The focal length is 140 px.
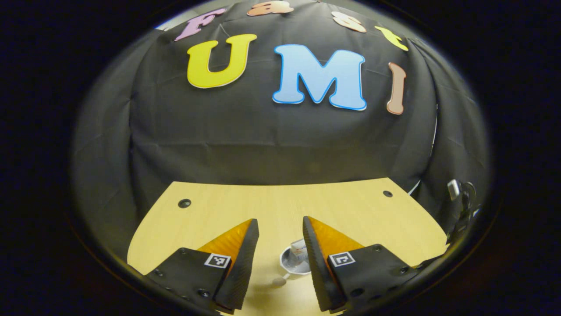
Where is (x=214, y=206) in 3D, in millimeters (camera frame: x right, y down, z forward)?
(-246, 192, 464)

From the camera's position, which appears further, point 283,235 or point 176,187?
point 176,187

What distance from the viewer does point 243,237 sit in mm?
103

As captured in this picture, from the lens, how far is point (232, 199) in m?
0.513

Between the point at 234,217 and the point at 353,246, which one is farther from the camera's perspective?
the point at 234,217

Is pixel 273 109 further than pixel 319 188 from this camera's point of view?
No

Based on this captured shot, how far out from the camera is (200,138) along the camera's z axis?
0.575 metres

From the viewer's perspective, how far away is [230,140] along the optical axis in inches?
23.11

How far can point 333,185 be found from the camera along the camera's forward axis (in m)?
0.630

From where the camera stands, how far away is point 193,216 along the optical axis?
15.35 inches

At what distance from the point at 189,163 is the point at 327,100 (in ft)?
2.390

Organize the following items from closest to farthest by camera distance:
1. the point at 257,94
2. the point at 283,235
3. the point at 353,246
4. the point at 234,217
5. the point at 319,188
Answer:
the point at 353,246 < the point at 283,235 < the point at 234,217 < the point at 257,94 < the point at 319,188

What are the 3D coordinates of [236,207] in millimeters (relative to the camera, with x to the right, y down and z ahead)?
(-159, 194, 470)

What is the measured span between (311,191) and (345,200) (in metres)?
0.154

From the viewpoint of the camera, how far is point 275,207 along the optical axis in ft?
1.597

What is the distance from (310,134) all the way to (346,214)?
0.394m

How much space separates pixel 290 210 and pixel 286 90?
20.63 inches

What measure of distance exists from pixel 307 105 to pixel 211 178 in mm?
596

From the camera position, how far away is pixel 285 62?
44.2cm

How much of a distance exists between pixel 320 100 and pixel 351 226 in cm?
55.1

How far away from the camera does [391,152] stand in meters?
0.591

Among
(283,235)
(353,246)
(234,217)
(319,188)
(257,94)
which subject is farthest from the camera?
(319,188)

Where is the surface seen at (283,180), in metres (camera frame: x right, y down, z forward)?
(0.017, 0.103, 0.663)
